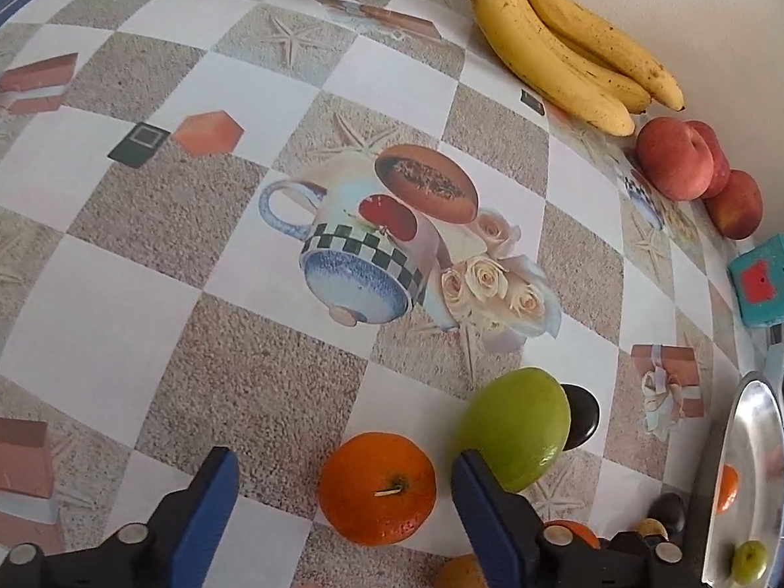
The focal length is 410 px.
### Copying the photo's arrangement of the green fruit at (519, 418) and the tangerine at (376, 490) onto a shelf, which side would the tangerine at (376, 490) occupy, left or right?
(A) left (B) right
(A)

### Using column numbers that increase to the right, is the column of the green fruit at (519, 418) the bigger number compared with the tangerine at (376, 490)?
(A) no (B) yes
(B)

